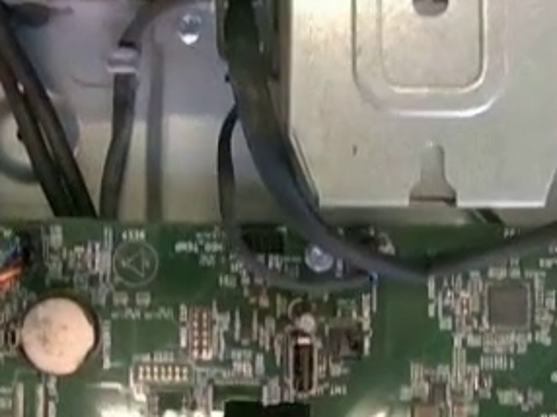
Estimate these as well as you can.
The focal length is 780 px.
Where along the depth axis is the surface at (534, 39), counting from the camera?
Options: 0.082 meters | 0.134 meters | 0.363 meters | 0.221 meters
0.134 meters
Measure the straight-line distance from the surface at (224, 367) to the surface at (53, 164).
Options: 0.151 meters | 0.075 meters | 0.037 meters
0.075 meters
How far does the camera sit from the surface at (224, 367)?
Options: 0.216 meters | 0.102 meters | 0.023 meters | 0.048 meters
0.216 meters
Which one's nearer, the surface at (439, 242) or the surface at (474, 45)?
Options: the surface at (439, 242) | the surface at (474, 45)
the surface at (474, 45)
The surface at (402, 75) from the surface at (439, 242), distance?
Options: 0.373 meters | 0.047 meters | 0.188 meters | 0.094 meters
0.094 meters
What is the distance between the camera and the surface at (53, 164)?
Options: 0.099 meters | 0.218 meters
0.218 meters
